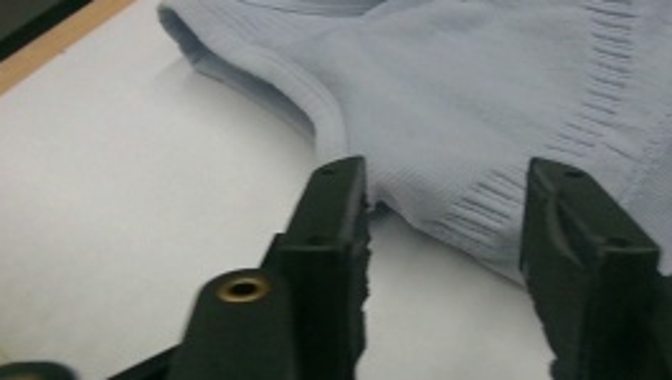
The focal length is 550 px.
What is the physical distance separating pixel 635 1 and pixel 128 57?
0.297 meters

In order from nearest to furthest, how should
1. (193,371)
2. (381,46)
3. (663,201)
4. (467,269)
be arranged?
(193,371) → (663,201) → (467,269) → (381,46)

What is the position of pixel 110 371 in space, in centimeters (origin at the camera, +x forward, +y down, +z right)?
(20.6, 6.6, -8.0)

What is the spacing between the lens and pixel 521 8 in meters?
0.224

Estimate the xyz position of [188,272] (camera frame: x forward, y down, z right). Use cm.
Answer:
(22.8, 3.3, -5.8)

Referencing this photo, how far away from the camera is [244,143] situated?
0.275 m

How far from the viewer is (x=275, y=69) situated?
0.244m

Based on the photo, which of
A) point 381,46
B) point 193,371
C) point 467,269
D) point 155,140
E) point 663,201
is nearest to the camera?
point 193,371

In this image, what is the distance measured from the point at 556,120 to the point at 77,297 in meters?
0.199

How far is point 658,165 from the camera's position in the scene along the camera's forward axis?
0.535 feet

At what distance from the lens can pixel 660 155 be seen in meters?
0.164

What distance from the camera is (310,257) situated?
0.080 meters

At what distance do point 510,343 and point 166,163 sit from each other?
190 mm

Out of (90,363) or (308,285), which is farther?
(90,363)

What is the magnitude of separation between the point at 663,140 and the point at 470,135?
0.063 meters

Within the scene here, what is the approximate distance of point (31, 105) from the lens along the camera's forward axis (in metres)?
0.361

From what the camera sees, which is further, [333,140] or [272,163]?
[272,163]

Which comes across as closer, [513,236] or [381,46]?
[513,236]

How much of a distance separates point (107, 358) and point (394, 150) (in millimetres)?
130

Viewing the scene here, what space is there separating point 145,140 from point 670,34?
9.70 inches

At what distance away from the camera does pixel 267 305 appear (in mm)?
73

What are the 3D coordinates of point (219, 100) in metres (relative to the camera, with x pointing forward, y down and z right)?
(0.308, -0.047, -0.061)

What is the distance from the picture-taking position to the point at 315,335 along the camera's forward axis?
0.082m
